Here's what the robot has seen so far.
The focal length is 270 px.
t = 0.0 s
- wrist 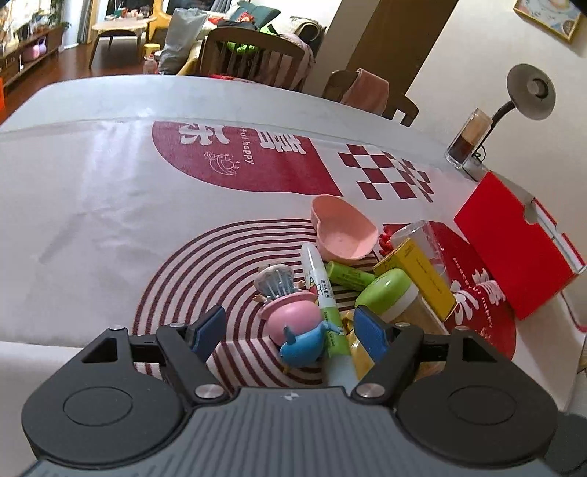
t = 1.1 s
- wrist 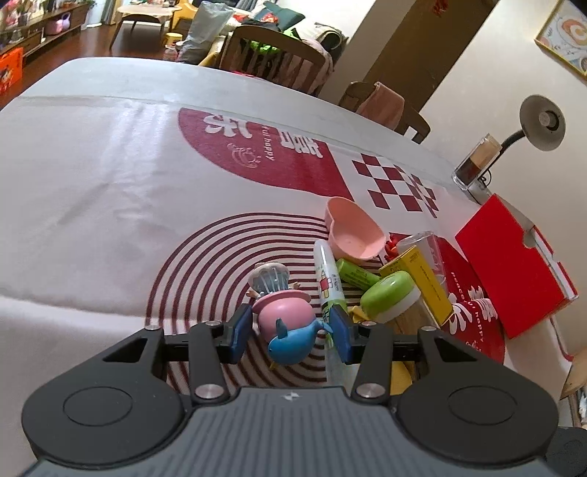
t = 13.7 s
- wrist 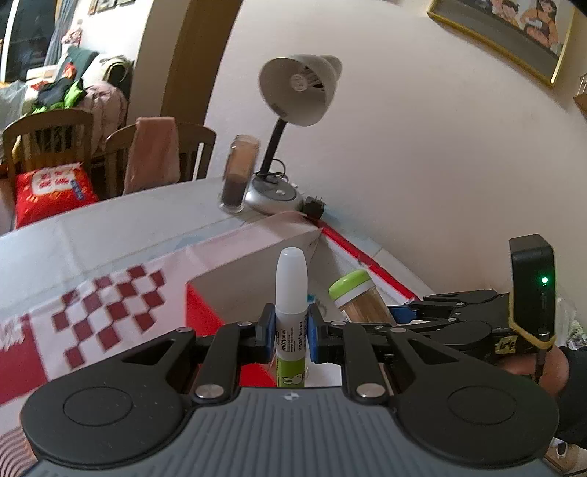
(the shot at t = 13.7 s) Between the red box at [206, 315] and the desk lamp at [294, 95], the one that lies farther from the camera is the desk lamp.
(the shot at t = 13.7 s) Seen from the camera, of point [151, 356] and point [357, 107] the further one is point [357, 107].
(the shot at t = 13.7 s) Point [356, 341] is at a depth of 0.086 metres.
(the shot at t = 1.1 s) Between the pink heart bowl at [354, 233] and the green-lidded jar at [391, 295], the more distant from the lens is the pink heart bowl.
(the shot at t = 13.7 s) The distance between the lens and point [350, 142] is 0.766 metres.
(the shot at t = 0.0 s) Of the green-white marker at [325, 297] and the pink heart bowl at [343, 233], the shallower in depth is the green-white marker.
